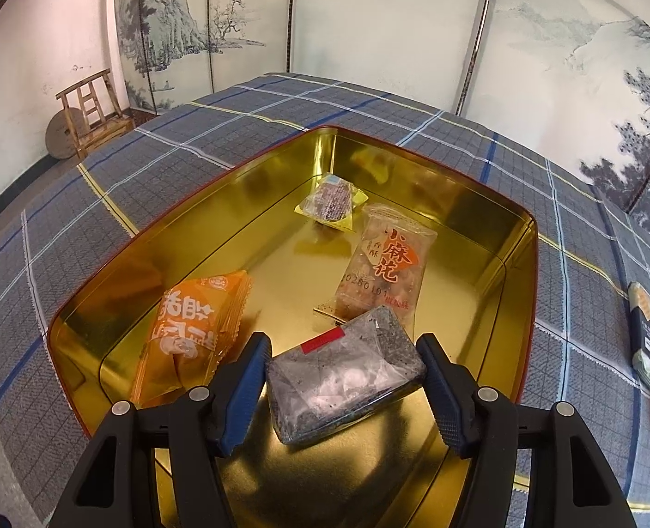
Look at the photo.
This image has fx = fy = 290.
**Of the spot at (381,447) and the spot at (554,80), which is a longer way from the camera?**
spot at (554,80)

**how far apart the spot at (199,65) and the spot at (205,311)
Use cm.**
128.3

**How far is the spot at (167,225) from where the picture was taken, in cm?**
13.6

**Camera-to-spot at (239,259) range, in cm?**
17.9

